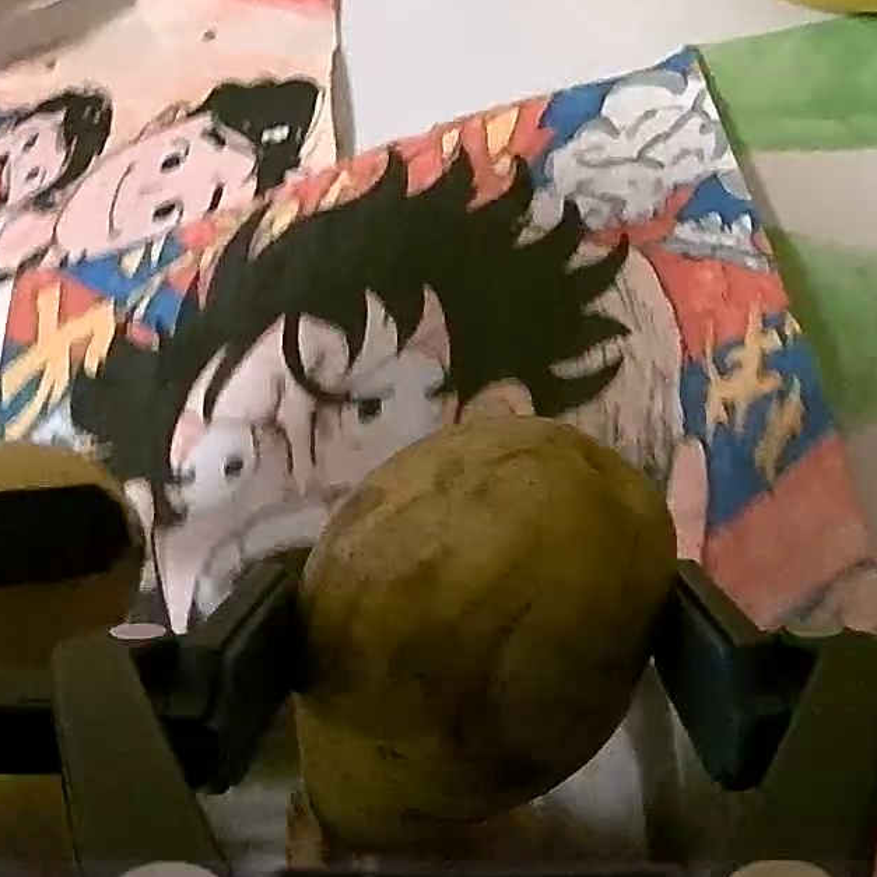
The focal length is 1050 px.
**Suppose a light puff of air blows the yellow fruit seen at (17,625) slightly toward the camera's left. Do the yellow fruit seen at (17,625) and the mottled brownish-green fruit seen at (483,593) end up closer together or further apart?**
further apart

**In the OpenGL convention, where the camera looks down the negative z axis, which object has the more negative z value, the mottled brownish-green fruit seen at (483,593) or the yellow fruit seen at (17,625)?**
the yellow fruit

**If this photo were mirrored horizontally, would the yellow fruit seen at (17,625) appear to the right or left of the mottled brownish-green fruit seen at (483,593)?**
right

